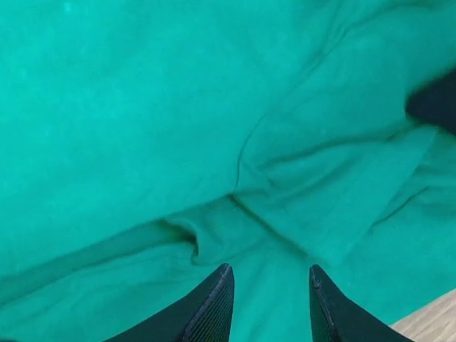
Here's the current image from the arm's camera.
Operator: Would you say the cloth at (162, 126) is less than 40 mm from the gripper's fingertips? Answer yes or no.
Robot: No.
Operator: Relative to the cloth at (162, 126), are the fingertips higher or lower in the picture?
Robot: Lower.
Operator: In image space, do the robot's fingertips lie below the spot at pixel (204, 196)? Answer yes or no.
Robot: Yes.
